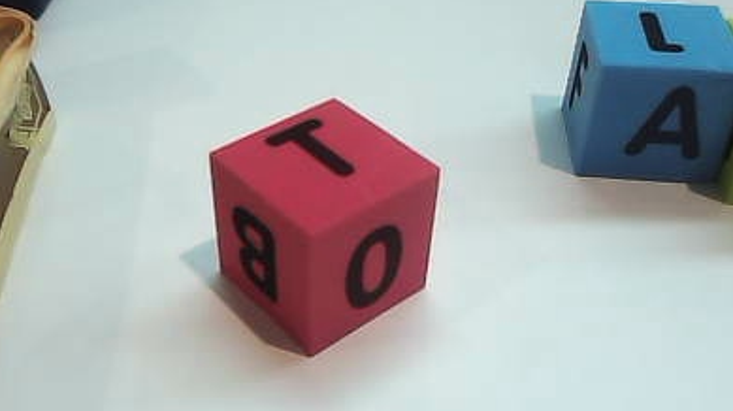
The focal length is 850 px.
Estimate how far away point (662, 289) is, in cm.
28.6
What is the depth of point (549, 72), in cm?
39.6
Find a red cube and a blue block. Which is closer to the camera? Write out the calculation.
Red cube: pixel (325, 200), depth ~ 24.5 cm
Blue block: pixel (654, 91), depth ~ 30.3 cm
Depths: 24.5 < 30.3
Answer: red cube
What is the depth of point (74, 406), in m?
0.252
